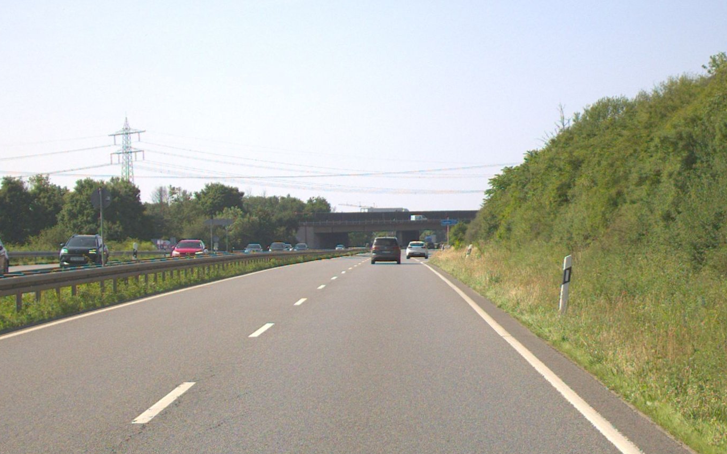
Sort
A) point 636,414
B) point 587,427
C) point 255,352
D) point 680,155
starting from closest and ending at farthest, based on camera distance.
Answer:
point 587,427 < point 636,414 < point 255,352 < point 680,155

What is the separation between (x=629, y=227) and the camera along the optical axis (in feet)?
172

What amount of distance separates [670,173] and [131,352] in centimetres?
2674

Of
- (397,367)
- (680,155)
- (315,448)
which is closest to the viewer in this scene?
(315,448)

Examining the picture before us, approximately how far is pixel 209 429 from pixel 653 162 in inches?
1556

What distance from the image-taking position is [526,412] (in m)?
15.3

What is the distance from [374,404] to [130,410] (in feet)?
7.21

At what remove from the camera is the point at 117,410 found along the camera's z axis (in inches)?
599

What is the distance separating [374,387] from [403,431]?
3.63m

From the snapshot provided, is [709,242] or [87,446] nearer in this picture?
[87,446]

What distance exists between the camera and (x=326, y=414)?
15.1 m

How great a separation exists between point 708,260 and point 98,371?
18.8 metres

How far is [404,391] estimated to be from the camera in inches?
678

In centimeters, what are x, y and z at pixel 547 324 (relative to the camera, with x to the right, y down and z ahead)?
(285, 151, 2815)

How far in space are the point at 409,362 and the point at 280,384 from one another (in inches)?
124

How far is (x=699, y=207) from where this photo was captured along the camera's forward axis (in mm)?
38221

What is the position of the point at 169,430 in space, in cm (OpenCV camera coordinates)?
(-147, 153, 1377)

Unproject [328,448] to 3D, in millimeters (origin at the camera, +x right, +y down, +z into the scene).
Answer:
(-245, 1528, 12652)

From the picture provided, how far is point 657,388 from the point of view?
1622 cm

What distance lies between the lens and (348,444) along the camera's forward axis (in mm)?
12989

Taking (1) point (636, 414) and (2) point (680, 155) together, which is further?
(2) point (680, 155)

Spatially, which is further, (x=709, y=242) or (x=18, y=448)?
(x=709, y=242)

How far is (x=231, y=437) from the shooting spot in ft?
44.2
